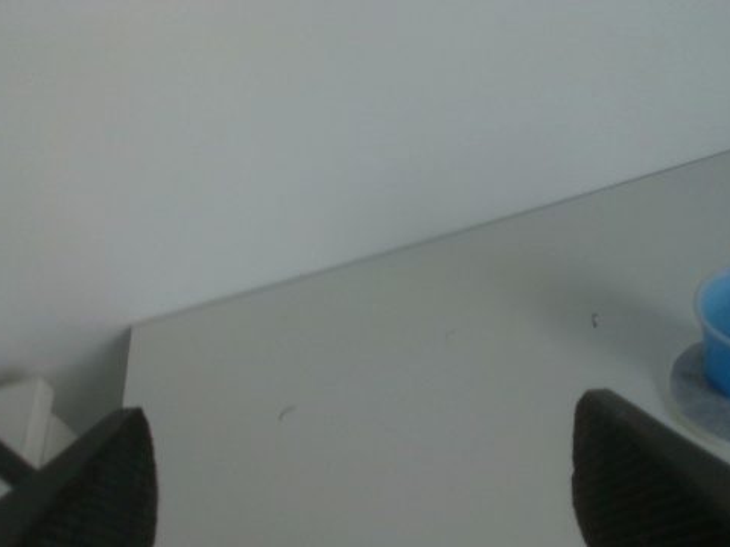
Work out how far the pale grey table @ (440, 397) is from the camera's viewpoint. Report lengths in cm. 54.2 centimetres
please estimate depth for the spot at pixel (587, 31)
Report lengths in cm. 54.3 centimetres
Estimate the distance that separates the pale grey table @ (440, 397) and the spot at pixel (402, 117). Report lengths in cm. 22.8 centimetres
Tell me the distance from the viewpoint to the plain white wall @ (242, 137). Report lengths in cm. 55.1 centimetres
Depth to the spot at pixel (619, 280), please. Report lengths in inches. 22.8 inches
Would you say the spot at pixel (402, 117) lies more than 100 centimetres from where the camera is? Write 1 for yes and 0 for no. 0
